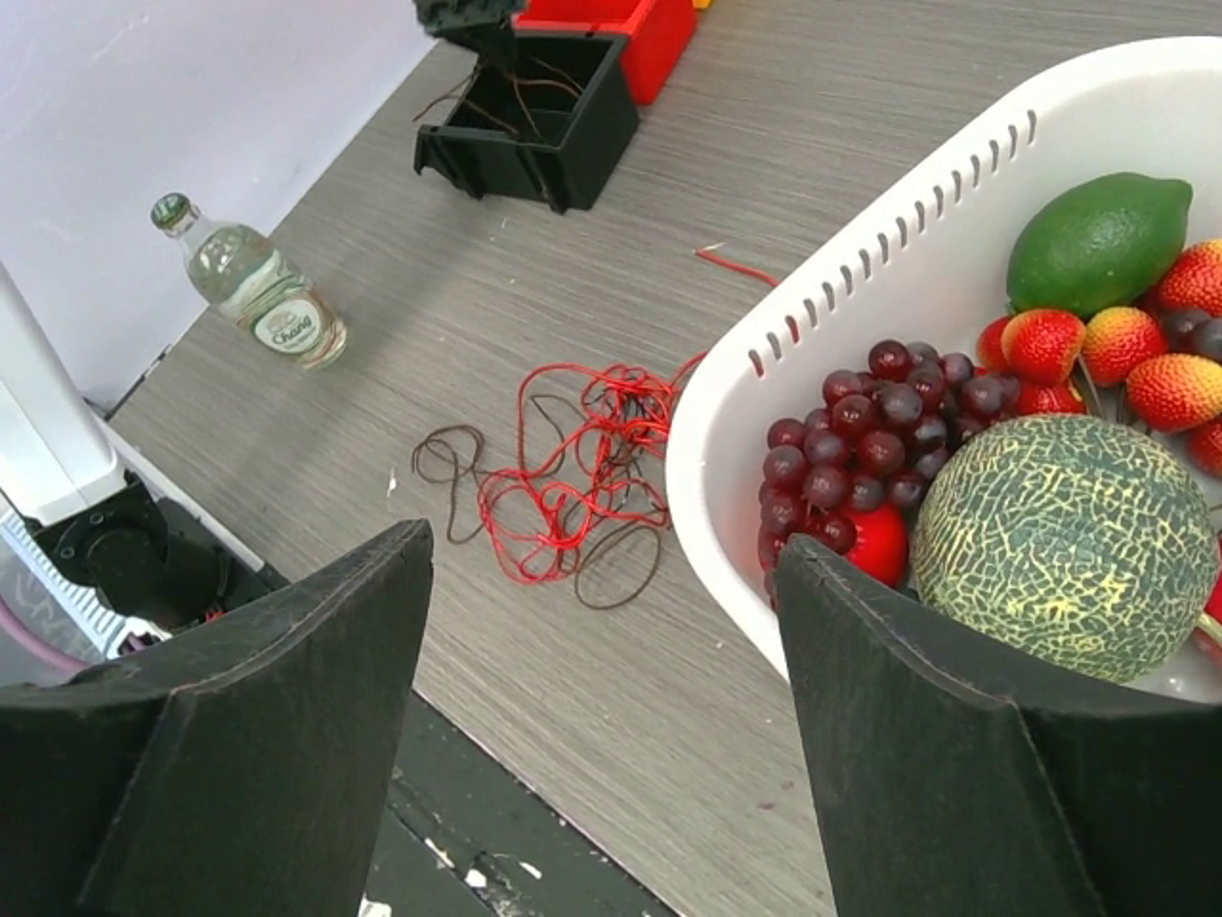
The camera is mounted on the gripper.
1. To push the small bottle seen at [239, 272] away from the netted melon seen at [1062, 539], which side of the small bottle seen at [239, 272] does my hand go on, left or right, from the camera's view?
Right.
2. Measuring horizontal pixel position from the image's left edge, is the small bottle seen at [239, 272] nearer to that edge than the netted melon seen at [1062, 539]?
Yes.
3. Consider two claims. First: the small bottle seen at [239, 272] is farther from the lens than the netted melon seen at [1062, 539]. Second: the netted melon seen at [1062, 539] is farther from the lens than the small bottle seen at [239, 272]. Which one is wrong, the second claim or the first claim?
The second claim.
4. Which would a lidar pulse from the camera bounce back from sooner: the small bottle seen at [239, 272] or the netted melon seen at [1062, 539]?
The netted melon.
5. Someone directly in front of the camera, looking back at it, wants to face the white basket seen at [913, 272]. Should they turn right or left?
Left.
